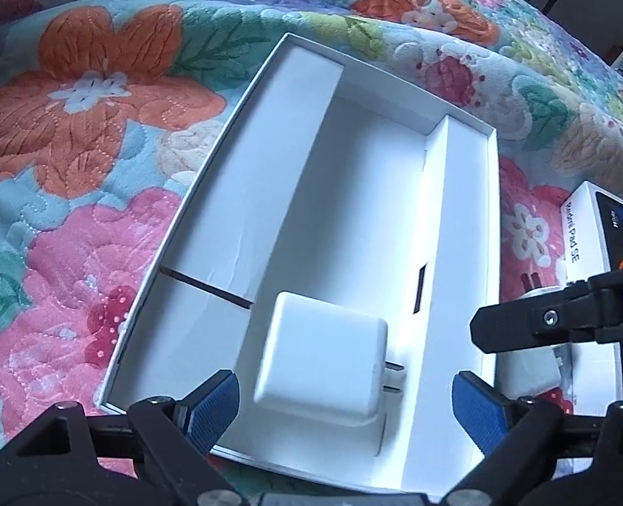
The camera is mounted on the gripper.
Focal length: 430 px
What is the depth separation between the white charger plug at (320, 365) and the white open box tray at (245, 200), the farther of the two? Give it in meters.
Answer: 0.027
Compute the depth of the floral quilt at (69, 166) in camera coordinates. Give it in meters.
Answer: 0.224
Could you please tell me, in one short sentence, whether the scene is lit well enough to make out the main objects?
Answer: Yes, the light is good enough to make out the main objects clearly.
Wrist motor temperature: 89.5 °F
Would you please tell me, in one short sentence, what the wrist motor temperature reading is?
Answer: The wrist motor temperature reads 89.5 °F.
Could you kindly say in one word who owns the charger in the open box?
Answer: Unknown
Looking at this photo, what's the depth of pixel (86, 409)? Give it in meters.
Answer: 0.167
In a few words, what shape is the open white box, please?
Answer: Rectangular, with straight sides
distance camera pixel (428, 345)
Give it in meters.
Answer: 0.198
